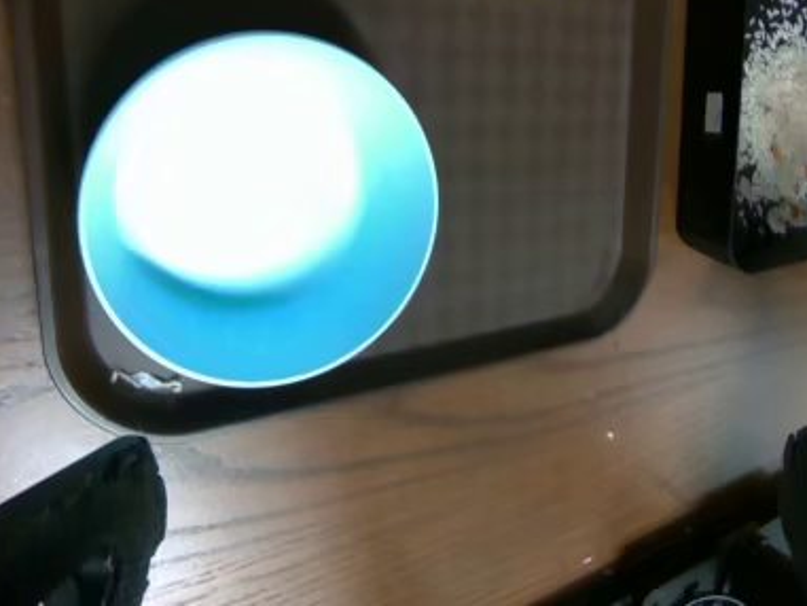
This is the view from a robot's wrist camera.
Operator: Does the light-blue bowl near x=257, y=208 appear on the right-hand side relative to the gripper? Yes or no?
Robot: No.
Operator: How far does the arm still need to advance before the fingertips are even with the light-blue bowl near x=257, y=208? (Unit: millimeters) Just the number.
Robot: 177
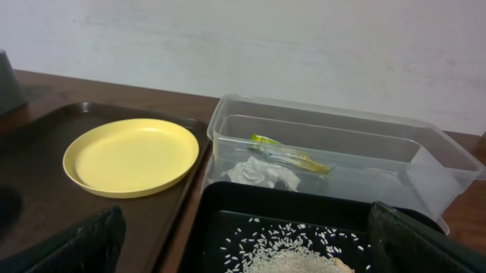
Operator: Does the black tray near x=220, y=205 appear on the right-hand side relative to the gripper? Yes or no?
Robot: No.
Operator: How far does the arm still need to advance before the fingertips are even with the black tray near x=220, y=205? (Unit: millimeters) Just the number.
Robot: 172
